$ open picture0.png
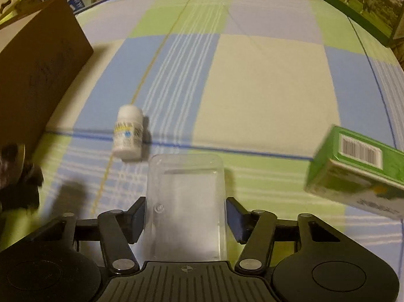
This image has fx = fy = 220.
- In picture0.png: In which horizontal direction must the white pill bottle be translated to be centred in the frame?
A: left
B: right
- B: right
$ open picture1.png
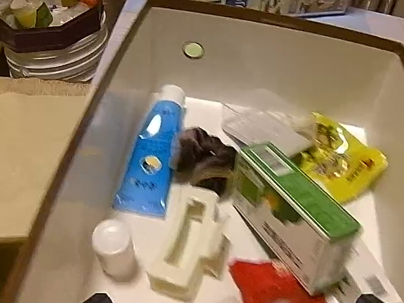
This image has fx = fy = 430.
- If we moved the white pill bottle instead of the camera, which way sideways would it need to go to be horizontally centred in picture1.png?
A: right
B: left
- A: right
